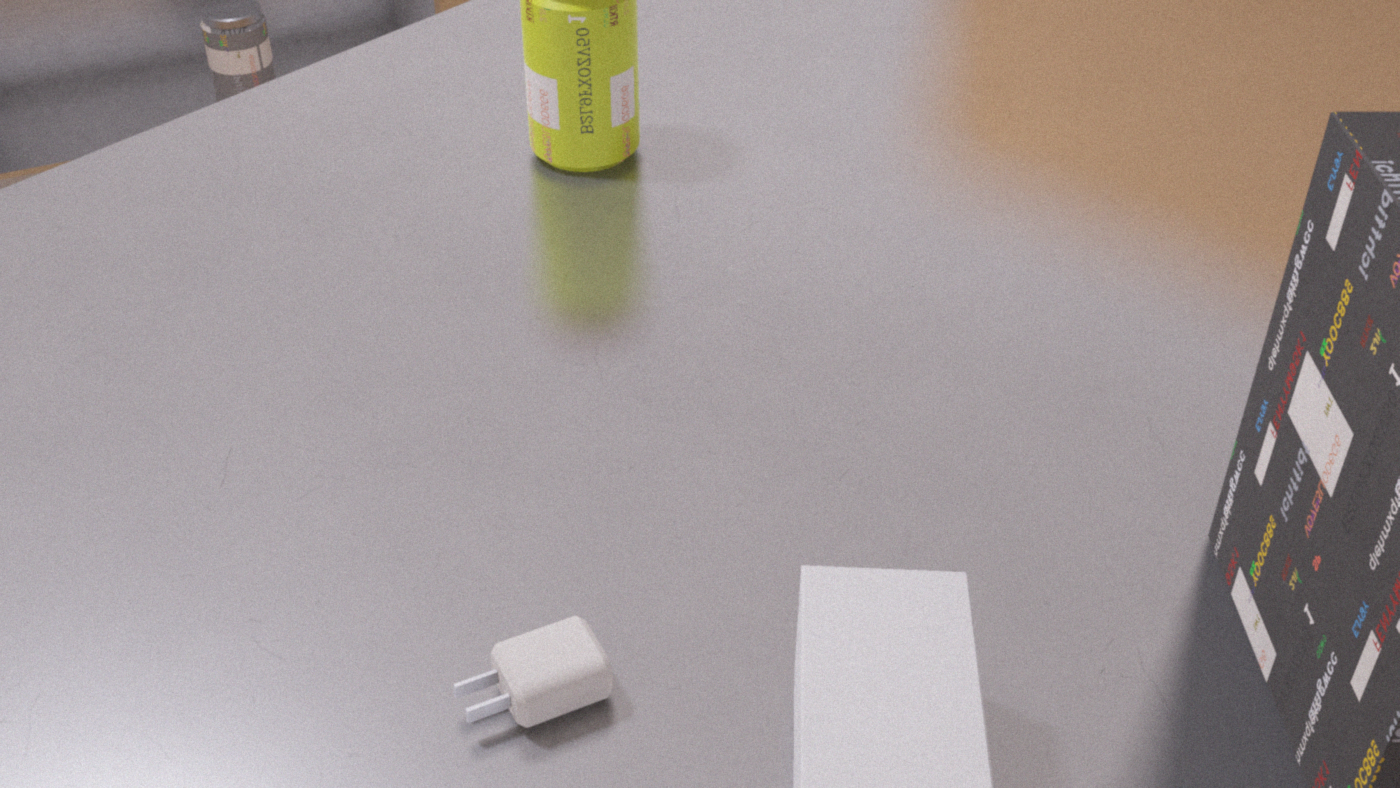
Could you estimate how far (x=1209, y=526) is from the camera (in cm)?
63.9

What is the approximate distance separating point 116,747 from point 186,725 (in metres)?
0.025

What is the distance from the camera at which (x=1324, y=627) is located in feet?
1.702

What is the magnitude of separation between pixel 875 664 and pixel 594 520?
177 millimetres

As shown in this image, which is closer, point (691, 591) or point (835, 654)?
point (835, 654)

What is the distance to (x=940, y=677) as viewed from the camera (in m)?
0.495

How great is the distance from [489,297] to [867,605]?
0.322 metres

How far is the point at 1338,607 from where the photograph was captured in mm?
508

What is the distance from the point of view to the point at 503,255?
0.801 m

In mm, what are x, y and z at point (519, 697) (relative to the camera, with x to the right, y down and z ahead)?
(-64, 108, 540)

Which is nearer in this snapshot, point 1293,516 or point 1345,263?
point 1345,263

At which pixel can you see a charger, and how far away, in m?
[543,674], 0.544 m

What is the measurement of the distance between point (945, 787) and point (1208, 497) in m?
0.252

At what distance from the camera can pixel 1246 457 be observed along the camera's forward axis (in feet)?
1.935

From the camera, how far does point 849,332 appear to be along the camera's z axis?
2.453ft

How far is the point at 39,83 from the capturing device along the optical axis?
2236 mm

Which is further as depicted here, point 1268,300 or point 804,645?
point 1268,300

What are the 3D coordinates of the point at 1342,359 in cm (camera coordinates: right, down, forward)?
(21.3, -1.1, 50.4)
